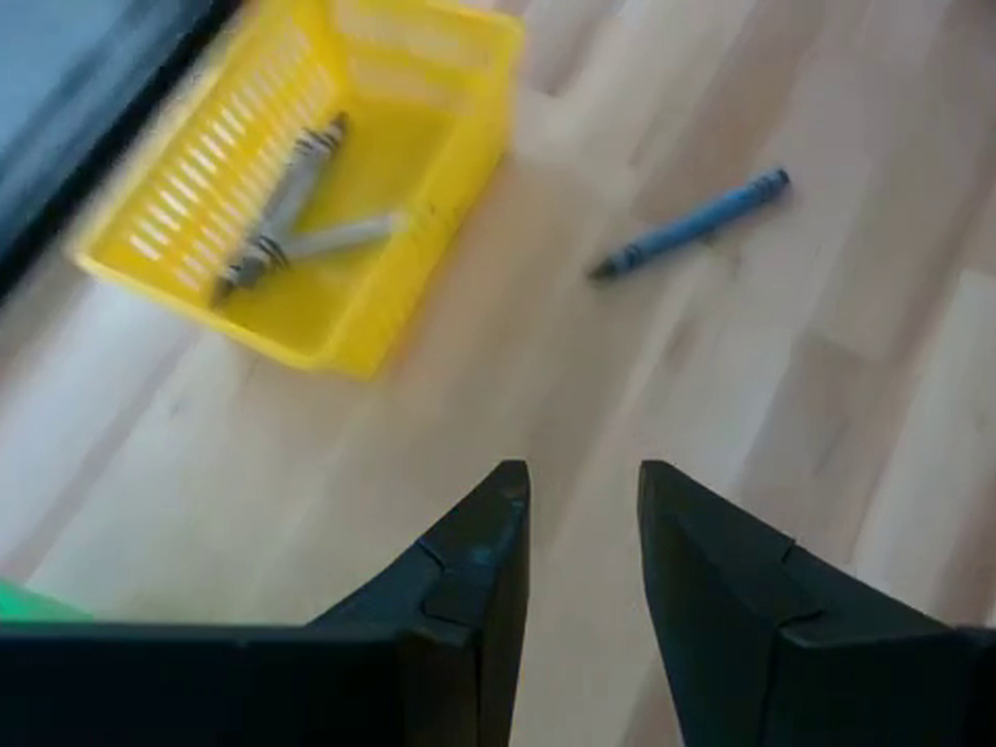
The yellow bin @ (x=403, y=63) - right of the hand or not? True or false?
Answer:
False.
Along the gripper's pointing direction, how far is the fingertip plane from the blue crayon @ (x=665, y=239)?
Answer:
Something like 0.175 meters.
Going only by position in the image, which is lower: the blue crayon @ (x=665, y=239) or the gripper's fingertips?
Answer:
The gripper's fingertips are lower in the image.
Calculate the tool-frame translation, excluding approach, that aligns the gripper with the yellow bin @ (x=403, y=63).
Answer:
Move the gripper 0.065 meters left and 0.085 meters up.
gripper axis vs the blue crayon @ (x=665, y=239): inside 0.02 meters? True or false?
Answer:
False.
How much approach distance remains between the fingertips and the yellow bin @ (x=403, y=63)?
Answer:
Around 0.220 meters to go.
